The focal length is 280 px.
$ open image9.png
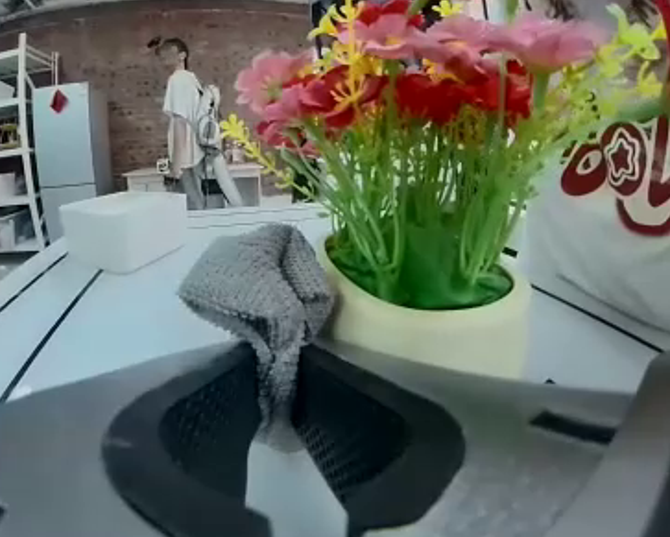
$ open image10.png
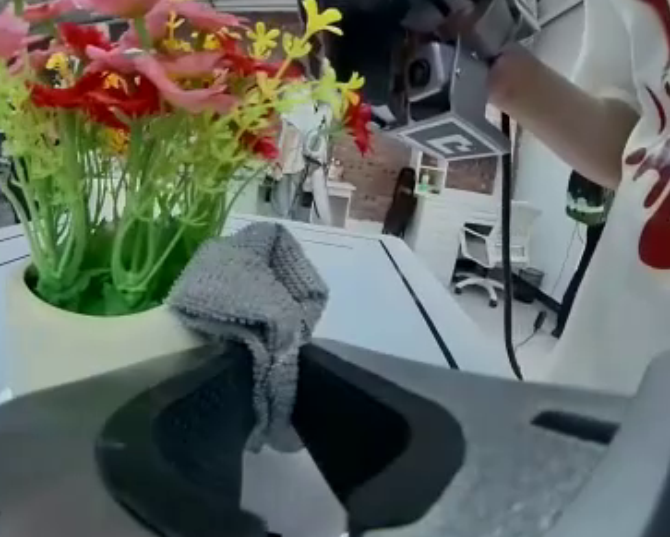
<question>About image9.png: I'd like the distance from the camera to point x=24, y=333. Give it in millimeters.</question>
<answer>147</answer>
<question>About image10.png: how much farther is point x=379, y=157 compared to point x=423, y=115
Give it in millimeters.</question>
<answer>2740</answer>
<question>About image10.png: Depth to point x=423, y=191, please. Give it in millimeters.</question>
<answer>2919</answer>
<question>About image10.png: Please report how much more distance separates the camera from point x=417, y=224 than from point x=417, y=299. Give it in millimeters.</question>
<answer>2544</answer>
